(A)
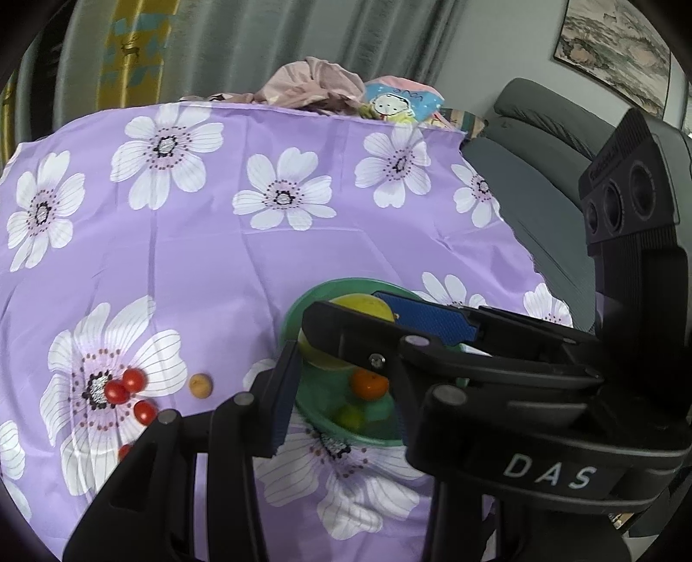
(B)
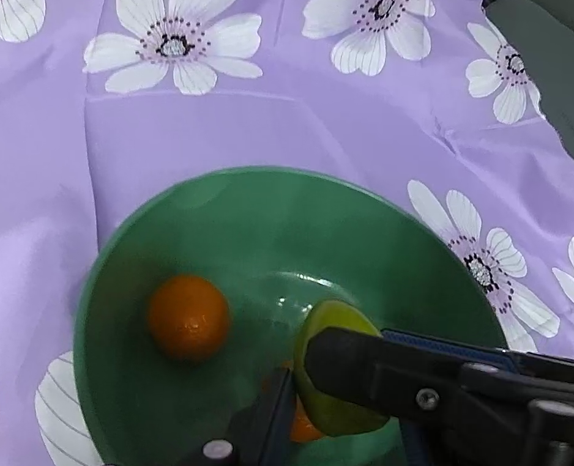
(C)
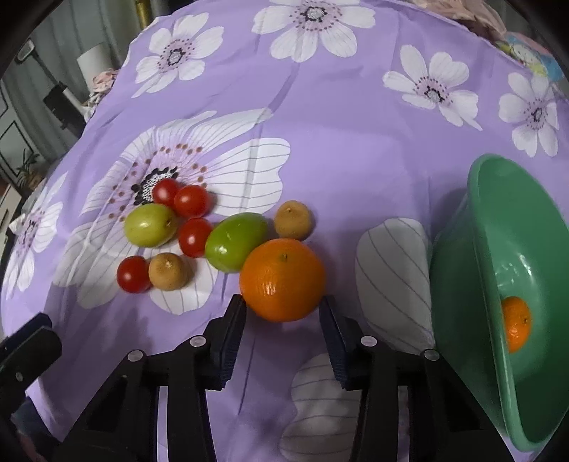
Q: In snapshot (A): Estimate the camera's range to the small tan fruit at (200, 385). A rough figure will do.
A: 23 cm.
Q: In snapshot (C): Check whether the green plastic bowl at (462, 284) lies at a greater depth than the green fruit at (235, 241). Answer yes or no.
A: No.
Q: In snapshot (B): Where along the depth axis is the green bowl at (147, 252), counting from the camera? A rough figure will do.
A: 17 cm.
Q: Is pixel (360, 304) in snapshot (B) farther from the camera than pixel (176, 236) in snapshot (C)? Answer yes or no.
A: Yes.
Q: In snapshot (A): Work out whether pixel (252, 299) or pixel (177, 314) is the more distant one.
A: Pixel (252, 299).
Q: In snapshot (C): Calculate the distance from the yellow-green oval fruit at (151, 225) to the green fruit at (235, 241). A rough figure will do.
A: 7 cm.
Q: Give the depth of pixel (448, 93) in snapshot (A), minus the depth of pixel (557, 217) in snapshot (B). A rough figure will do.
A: 58 cm.
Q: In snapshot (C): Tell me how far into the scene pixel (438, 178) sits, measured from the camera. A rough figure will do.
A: 16 cm.
